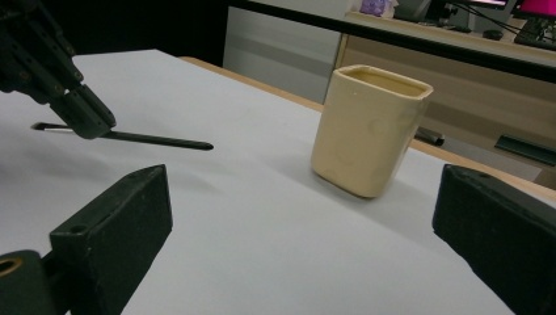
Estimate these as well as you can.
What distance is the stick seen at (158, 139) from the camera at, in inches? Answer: 10.3 inches
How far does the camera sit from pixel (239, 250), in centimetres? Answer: 20.5 centimetres
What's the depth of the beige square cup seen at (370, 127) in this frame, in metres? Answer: 0.244 metres
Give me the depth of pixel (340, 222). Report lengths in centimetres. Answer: 24.7 centimetres
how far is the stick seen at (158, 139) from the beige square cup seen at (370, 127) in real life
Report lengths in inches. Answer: 7.5 inches
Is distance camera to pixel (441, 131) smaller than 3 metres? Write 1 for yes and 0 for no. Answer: 1
